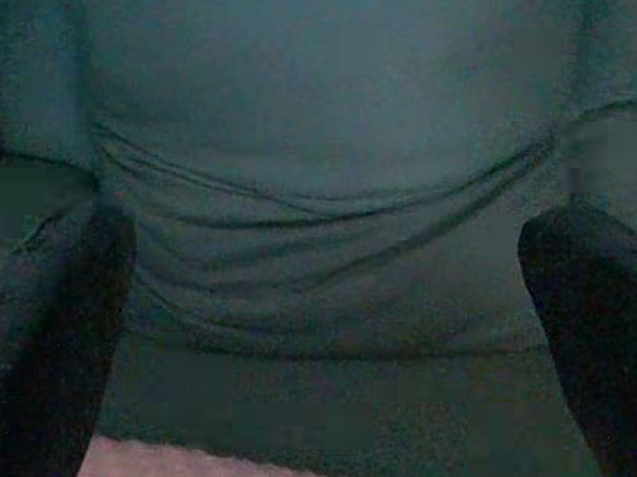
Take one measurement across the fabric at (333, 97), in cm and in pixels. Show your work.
Physical size ≈ 46.2 cm
Opposite edges: (90, 97), (565, 97)
Size in pixels = 565 − 90 = 475 px
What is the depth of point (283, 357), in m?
0.568
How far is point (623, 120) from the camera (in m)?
0.513
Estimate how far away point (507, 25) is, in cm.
49.8
